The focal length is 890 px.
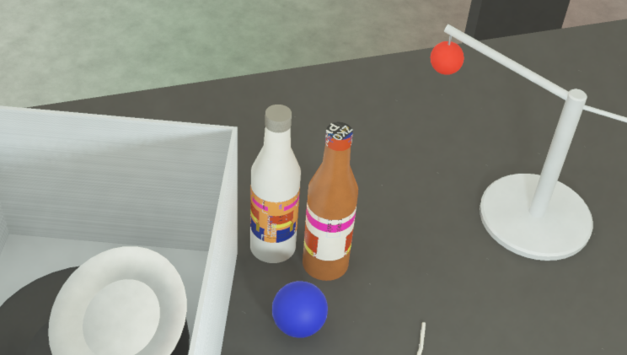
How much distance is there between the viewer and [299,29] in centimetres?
256.0

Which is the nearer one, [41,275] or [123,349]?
[123,349]

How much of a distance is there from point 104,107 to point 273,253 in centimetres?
39.2

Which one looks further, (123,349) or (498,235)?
(498,235)

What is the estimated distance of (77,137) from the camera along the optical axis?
103.2 centimetres

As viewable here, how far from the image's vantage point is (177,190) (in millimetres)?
1083

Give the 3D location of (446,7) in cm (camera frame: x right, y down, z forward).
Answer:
(40.1, -51.4, 268.7)

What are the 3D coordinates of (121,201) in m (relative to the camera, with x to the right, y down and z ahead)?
(-0.236, 0.029, 1.103)

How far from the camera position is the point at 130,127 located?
101.6 centimetres

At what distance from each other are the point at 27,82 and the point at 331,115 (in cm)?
123.7

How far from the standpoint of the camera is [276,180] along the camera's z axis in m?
1.055

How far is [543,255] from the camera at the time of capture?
1178 millimetres

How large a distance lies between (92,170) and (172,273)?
0.159m

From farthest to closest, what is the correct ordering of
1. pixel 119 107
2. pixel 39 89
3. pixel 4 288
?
pixel 39 89 > pixel 119 107 > pixel 4 288

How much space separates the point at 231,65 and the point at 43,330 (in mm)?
1456

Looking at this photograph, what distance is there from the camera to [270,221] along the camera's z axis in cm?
110.0

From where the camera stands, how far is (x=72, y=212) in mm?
1124

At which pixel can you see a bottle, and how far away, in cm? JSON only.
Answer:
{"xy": [275, 190], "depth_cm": 106.2}

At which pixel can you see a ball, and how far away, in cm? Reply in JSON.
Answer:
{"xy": [447, 57], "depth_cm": 112.5}

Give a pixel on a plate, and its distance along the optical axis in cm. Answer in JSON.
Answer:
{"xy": [118, 314], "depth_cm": 104.4}
